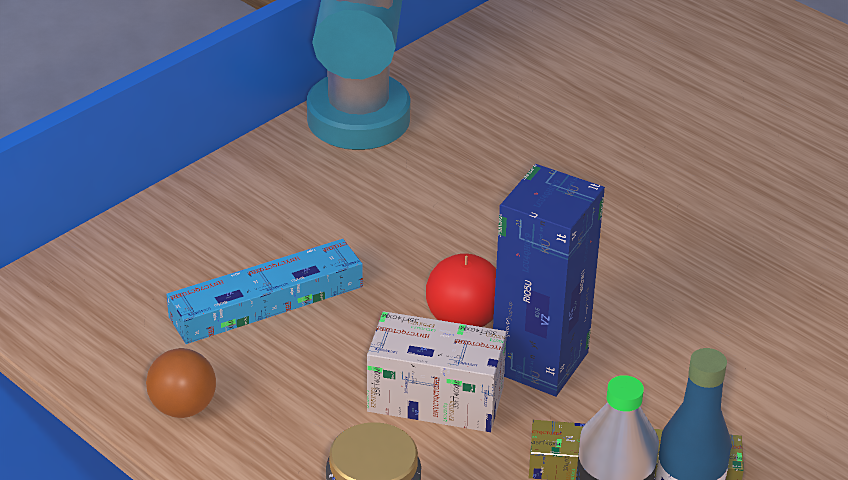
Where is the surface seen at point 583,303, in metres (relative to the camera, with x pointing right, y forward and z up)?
(0.155, 1.811, -0.062)

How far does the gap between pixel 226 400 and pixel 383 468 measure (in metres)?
0.260

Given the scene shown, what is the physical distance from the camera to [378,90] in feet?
6.987

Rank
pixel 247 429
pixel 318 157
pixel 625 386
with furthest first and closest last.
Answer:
pixel 318 157, pixel 247 429, pixel 625 386

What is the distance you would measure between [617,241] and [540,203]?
0.315 meters

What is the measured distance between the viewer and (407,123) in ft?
7.111

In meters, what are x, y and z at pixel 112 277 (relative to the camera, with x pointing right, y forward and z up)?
(-0.328, 1.961, -0.040)

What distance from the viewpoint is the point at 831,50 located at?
232.5cm

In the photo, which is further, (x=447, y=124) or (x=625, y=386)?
(x=447, y=124)

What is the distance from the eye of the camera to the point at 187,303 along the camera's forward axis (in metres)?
1.881

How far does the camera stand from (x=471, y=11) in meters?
2.380

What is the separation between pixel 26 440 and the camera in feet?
6.996

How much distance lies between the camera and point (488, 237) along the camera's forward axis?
202.4 cm

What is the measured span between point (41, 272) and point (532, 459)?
1.911ft

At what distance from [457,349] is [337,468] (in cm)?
21.0

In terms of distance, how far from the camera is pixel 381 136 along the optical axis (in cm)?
213.6

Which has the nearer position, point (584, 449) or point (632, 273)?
point (584, 449)
